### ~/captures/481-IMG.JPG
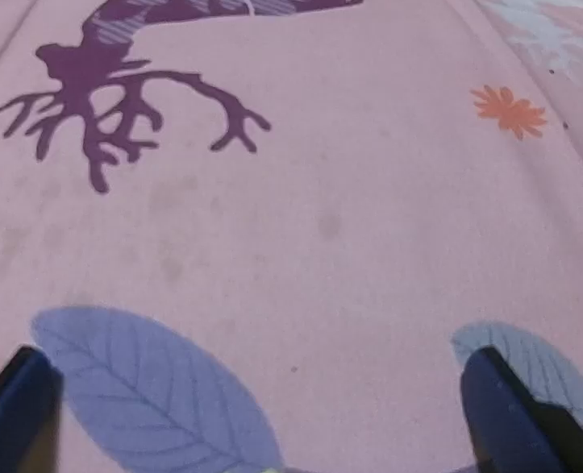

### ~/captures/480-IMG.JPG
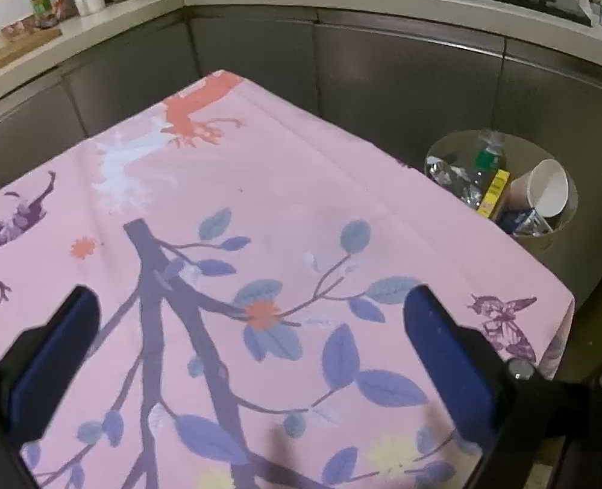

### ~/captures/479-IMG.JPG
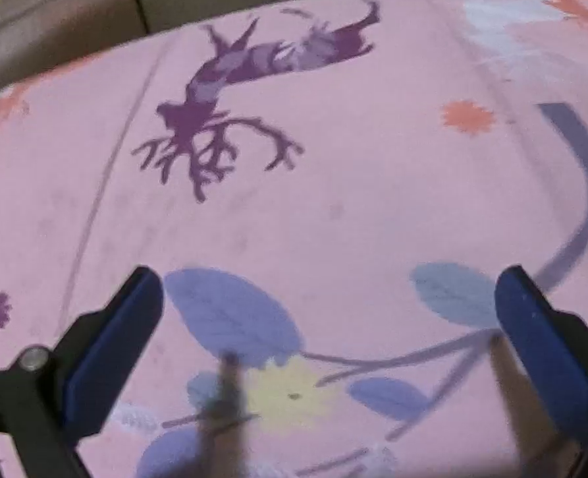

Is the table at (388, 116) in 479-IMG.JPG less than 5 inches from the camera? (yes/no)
No.

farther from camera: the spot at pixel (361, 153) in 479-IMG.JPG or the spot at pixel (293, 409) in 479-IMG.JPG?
Of the spot at pixel (361, 153) in 479-IMG.JPG and the spot at pixel (293, 409) in 479-IMG.JPG, the one farther from the camera is the spot at pixel (361, 153) in 479-IMG.JPG.

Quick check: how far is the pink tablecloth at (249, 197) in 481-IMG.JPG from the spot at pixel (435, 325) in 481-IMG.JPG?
Measured in 3D, the distance from the pink tablecloth at (249, 197) in 481-IMG.JPG to the spot at pixel (435, 325) in 481-IMG.JPG is 2.5 inches.

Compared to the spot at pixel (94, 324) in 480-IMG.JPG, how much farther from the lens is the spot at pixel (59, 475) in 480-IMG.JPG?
Compared with the spot at pixel (94, 324) in 480-IMG.JPG, the spot at pixel (59, 475) in 480-IMG.JPG is farther from the lens by 3.4 inches.

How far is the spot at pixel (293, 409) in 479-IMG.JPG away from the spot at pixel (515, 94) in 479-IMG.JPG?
The distance from the spot at pixel (293, 409) in 479-IMG.JPG to the spot at pixel (515, 94) in 479-IMG.JPG is 8.4 inches.

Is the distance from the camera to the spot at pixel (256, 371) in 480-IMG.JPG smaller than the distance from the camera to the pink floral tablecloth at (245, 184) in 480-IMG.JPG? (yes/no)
Yes.

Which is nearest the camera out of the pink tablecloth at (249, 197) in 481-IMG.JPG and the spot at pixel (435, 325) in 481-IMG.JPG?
Of the pink tablecloth at (249, 197) in 481-IMG.JPG and the spot at pixel (435, 325) in 481-IMG.JPG, the shallower in depth is the spot at pixel (435, 325) in 481-IMG.JPG.

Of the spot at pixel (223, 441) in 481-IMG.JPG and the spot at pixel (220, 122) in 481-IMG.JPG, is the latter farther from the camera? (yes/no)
Yes.

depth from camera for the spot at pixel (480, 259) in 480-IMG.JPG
Measured from the camera, the spot at pixel (480, 259) in 480-IMG.JPG is 11.9 inches away.

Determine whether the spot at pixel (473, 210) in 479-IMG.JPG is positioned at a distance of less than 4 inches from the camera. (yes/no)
No.

